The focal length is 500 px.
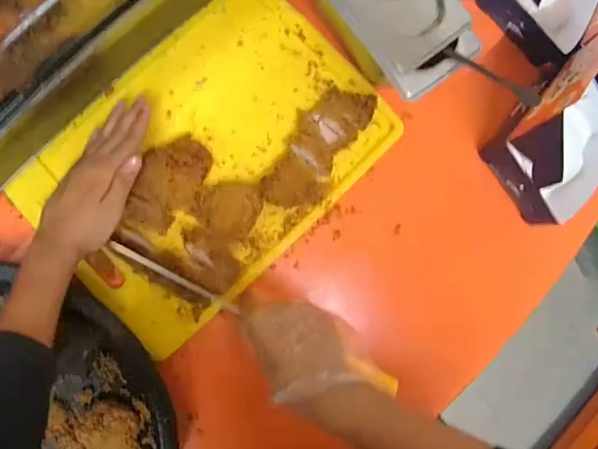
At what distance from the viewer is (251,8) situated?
1.585 feet

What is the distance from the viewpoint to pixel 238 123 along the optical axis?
474 mm

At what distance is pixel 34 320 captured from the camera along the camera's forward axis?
332 millimetres

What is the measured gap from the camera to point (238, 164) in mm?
474

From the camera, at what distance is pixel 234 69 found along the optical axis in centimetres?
47.6

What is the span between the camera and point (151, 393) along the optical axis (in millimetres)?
431

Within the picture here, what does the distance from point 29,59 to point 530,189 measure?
49.9 cm

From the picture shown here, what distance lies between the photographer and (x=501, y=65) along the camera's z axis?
53.1cm

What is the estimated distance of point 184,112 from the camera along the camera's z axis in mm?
468

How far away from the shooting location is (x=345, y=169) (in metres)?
0.497

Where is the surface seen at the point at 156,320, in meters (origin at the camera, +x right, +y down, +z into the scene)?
(-0.135, 0.092, 0.458)

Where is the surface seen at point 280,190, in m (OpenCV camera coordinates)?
(-0.016, -0.031, 0.460)

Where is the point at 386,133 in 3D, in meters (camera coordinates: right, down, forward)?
(0.094, -0.093, 0.512)
